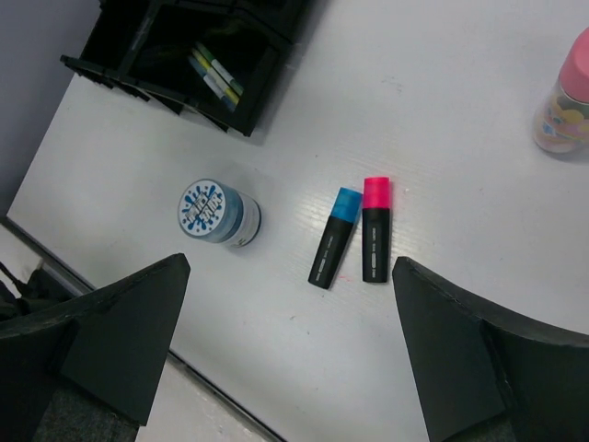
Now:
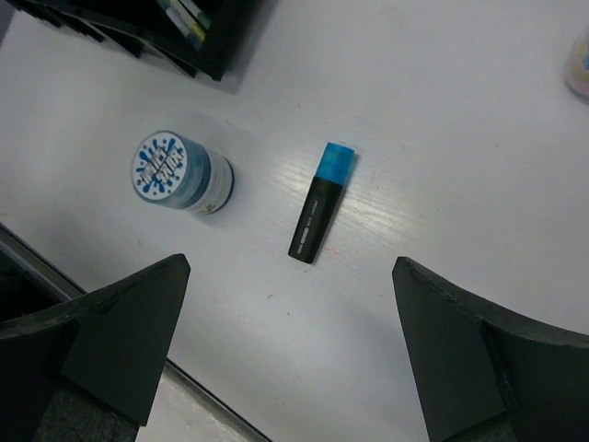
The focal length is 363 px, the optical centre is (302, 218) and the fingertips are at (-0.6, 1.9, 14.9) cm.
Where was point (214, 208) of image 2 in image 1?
[245, 242]
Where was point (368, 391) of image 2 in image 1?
[378, 401]
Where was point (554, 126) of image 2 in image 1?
[527, 175]
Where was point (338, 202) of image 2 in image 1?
[350, 238]
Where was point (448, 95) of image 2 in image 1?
[440, 148]
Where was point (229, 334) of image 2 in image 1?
[256, 351]
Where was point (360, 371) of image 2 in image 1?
[371, 383]
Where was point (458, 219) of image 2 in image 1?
[451, 252]
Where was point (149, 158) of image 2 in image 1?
[193, 201]
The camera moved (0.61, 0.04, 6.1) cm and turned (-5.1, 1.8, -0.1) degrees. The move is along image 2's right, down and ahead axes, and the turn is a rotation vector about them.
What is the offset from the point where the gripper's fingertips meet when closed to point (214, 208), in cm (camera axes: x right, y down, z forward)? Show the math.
Same point in image 1: (245, 242)
Lens distortion: small
Corrected for the turn = (245, 242) rotated by (5.1, -1.8, 0.1) degrees = (233, 210)
Shift in x = 233 - 214 = 19 px
Pixels from centre = 233 - 302 = -69 px
Depth = (focal length * move right - pixels from centre * move ahead) / shift = (363 * 0.61 - (-69) * 6.1) / 19 = (221.43 - (-420.9)) / 19 = 642.33 / 19 = 33.8 cm
Right of the camera = (x - centre x) * depth / focal length = (214 - 302) * 33.8 / 363 = -8.2 cm
Down from the camera = (y - centre y) * depth / focal length = (208 - 218) * 33.8 / 363 = -0.9 cm
From the fingertips = (right, down, depth) - fingertips = (-8.2, -0.9, 33.8) - (-0.6, 1.9, 14.9) = (-7.6, -2.8, 18.9) cm
If I closed now, would that point be between the fingertips? no
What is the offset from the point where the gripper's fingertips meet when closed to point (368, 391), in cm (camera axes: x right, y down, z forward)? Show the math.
Same point in image 1: (378, 401)
Lens distortion: small
Corrected for the turn = (378, 401) rotated by (5.1, -1.8, 0.1) degrees = (363, 361)
Shift in y = 361 - 391 = -30 px
Pixels from centre = 361 - 218 = 143 px
Depth = (focal length * move down - pixels from centre * move ahead) / shift = (363 * 0.04 - 143 * 6.1) / (-30) = (14.52 - 872.3) / (-30) = -857.78 / (-30) = 28.6 cm
Right of the camera: about 5.3 cm
Down from the camera: about 13.8 cm
From the fingertips = (right, down, depth) - fingertips = (5.3, 13.8, 28.6) - (-0.6, 1.9, 14.9) = (5.9, 11.9, 13.7) cm
If I closed now, would that point be between the fingertips? no
